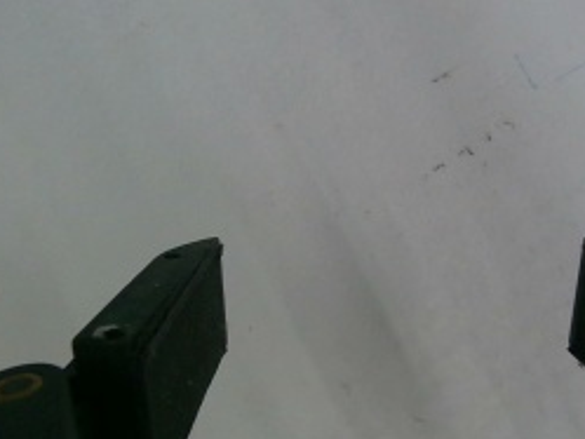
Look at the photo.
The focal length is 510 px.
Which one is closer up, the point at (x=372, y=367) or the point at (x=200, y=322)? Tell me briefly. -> The point at (x=200, y=322).
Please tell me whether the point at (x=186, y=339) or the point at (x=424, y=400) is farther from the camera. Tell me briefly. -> The point at (x=424, y=400), by depth.
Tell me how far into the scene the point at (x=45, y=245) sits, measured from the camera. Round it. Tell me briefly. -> Depth: 0.18 m.
